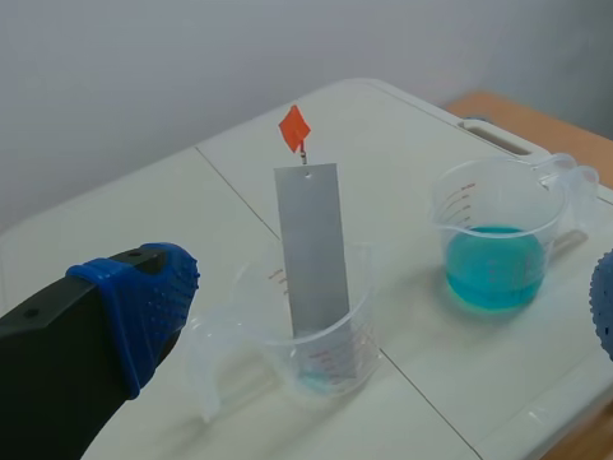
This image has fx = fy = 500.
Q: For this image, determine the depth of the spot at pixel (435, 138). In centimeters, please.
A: The spot at pixel (435, 138) sits about 55.5 cm away.
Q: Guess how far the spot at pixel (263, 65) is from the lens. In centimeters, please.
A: The spot at pixel (263, 65) sits about 82.5 cm away.
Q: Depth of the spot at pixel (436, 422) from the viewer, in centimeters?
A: It's 30.5 cm away.
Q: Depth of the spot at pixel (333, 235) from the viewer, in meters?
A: About 0.313 m from the camera.
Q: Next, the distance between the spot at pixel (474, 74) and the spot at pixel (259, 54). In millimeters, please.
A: About 498 mm, straight-line.
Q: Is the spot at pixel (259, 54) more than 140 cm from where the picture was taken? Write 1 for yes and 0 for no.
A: 0
